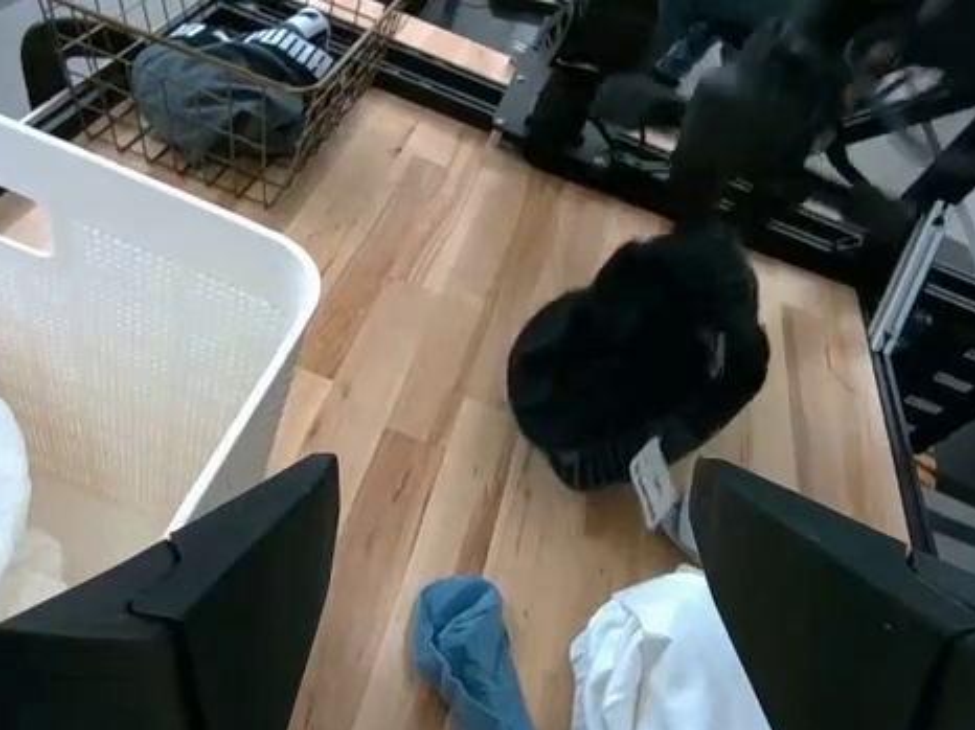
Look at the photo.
From the fingertips, the distance to the white cloth at (664, 693) comes to 29.7 cm.
The blue cloth at (459, 636) lies roughly 28.2 cm from the fingertips.
